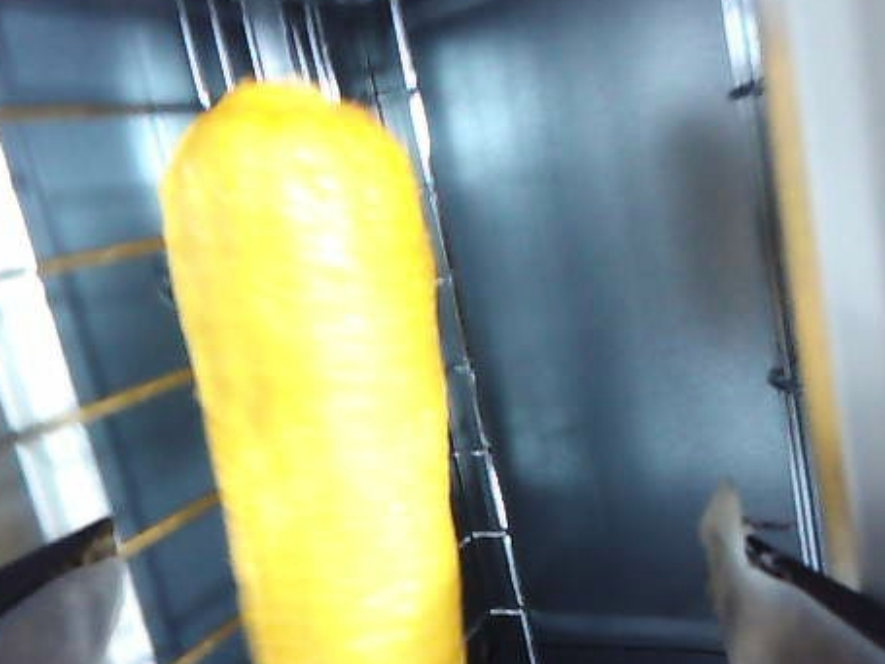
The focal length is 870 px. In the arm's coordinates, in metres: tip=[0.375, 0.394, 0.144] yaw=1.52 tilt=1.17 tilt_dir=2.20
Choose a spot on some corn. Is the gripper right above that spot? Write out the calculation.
Corn: pixel (319, 456)
Where the gripper would land: (421, 542)
Error right in the picture ≈ -0.015 m
Error up in the picture ≈ 0.012 m
Picture right, in the arm's axes = (cos(yaw), sin(yaw)) = (cos(1.52), sin(1.52)) = (0.051, 0.999)
Picture up, in the arm's axes = (-sin(yaw), cos(yaw)) = (-0.999, 0.051)
Move = error right × picture right + error up × picture up = -0.015 × (0.051, 0.999) + 0.012 × (-0.999, 0.051) = (-0.013, -0.014) m
Goal = tip + move = (0.375, 0.394) + (-0.013, -0.014) = (0.362, 0.380) m
Length of the move = √((-0.013)² + (-0.014)²) = 0.019 m
Lined up (within 0.02 m)? 0.019 < 0.02, so yes
